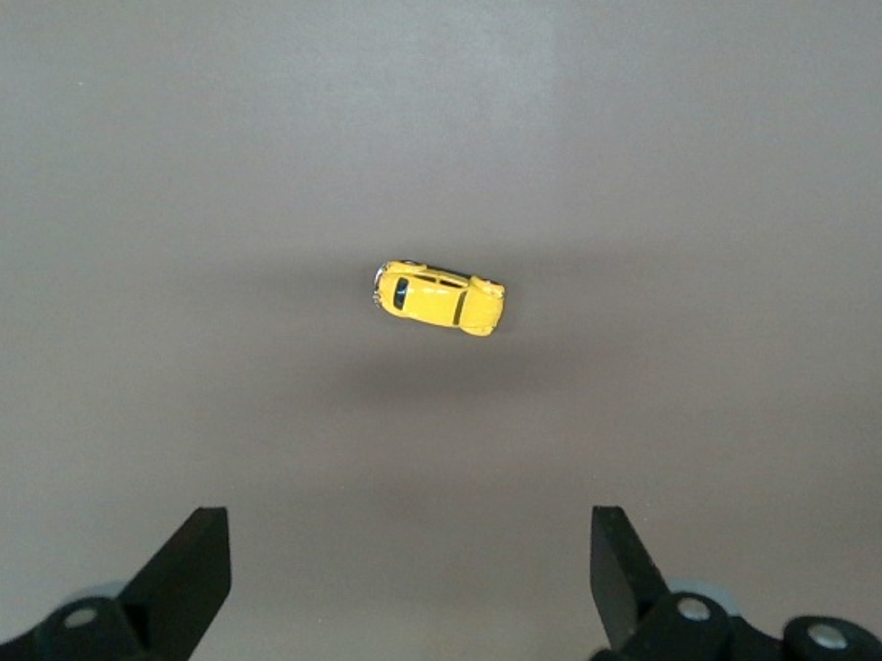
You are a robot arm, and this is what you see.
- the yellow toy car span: 108 mm
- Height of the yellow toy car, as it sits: 33 mm
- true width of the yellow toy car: 46 mm
